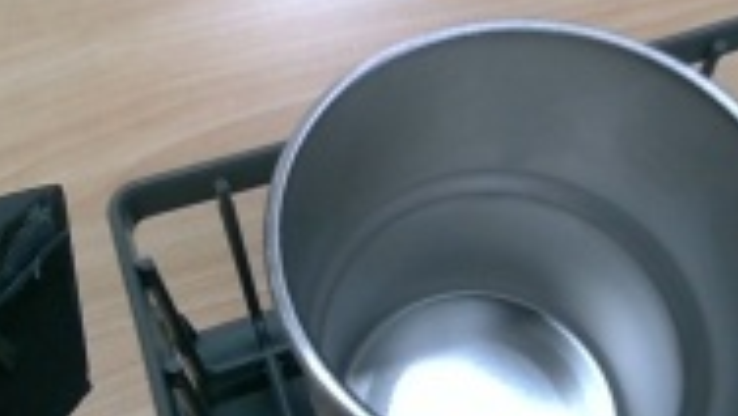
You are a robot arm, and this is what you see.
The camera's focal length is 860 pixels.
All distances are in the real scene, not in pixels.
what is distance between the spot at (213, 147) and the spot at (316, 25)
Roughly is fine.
approx. 7 cm
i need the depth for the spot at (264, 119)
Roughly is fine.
approx. 30 cm
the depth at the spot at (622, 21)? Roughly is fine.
approx. 33 cm
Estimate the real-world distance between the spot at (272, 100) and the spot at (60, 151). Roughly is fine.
approx. 7 cm
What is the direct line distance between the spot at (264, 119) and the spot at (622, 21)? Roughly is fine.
approx. 14 cm
